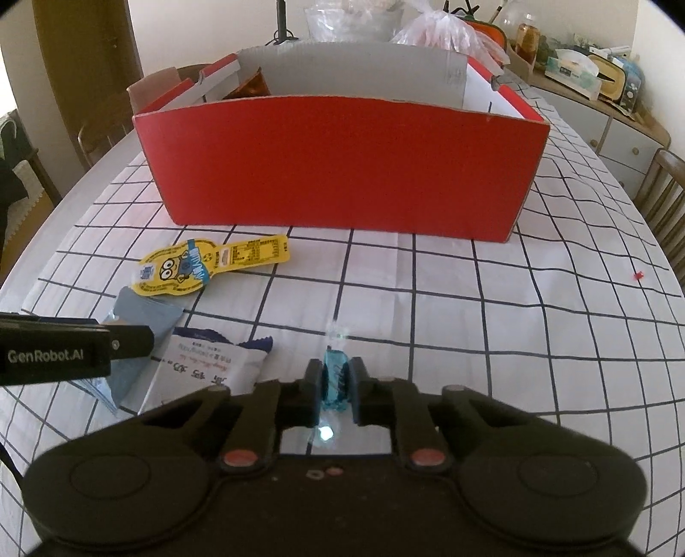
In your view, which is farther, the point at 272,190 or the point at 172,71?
the point at 172,71

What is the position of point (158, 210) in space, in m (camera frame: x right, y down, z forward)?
(-0.171, -0.078, 0.264)

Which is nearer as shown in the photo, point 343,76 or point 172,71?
point 343,76

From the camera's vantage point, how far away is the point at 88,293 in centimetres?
20.4

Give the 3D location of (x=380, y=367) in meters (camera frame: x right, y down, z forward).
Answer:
(0.024, 0.041, 0.170)

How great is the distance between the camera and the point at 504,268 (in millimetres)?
210

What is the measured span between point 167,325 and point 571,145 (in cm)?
56.8

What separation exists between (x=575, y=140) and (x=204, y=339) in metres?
0.587

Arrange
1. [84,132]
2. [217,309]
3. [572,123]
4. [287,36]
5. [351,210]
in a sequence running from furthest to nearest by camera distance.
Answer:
[287,36] > [572,123] > [84,132] > [351,210] > [217,309]

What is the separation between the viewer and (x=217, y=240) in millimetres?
232

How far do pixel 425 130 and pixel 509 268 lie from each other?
119 millimetres

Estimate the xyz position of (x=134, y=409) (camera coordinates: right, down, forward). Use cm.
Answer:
(-12.0, 7.0, 15.2)

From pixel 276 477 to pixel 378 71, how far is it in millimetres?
376

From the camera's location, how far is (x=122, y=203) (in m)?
0.278

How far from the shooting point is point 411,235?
0.231 meters

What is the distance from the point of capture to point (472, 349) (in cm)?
17.4

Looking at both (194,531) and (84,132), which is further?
(84,132)

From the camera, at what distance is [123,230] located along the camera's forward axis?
249 mm

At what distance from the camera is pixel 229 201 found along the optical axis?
0.719ft

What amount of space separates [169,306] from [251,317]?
0.060m

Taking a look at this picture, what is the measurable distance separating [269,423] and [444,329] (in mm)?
139

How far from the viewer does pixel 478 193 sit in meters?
0.189

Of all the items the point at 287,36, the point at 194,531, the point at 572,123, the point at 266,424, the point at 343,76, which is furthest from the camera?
the point at 287,36
